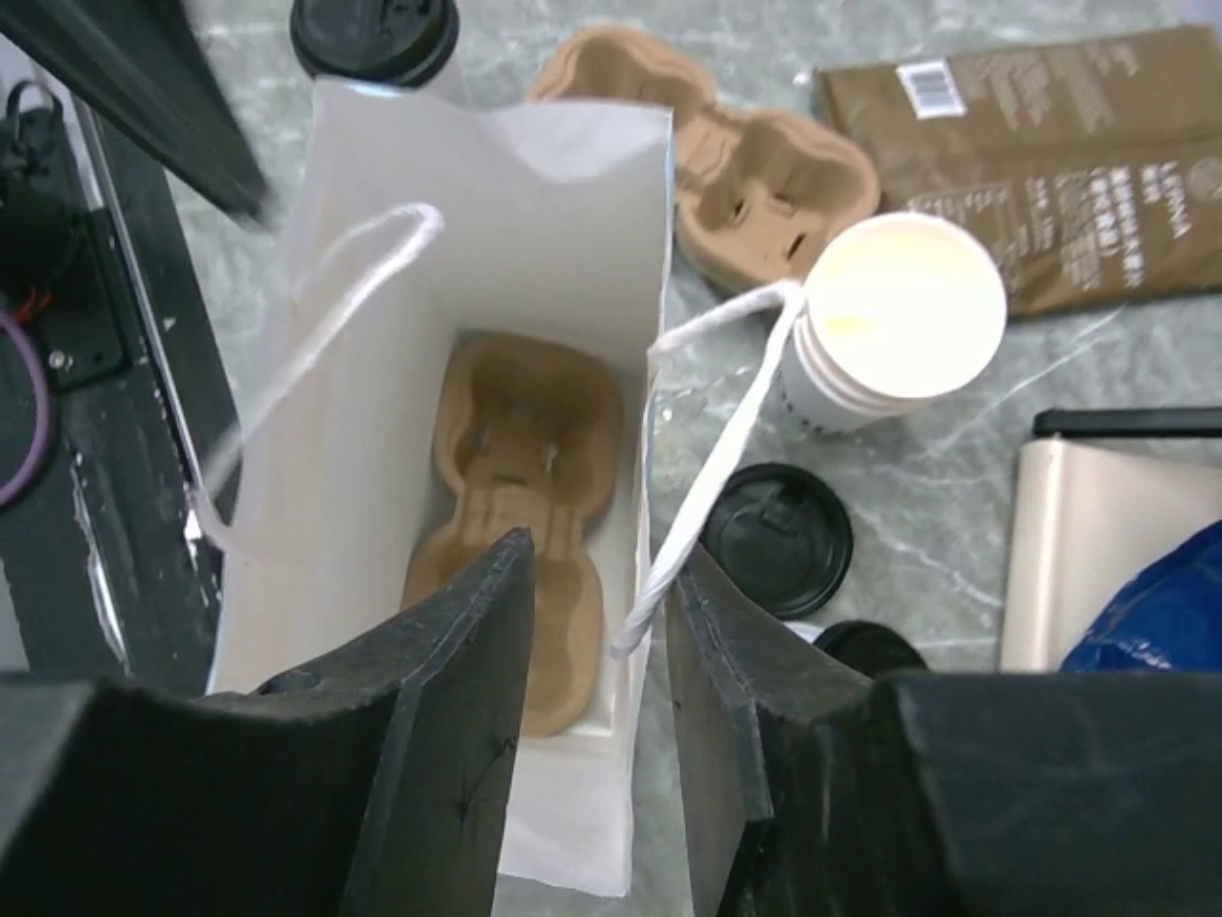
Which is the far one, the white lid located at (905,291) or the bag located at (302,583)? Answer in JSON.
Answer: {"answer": "white lid"}
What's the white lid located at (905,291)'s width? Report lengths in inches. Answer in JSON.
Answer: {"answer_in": 3.4}
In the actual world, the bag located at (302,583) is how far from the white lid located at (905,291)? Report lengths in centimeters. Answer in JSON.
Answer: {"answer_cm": 28.0}
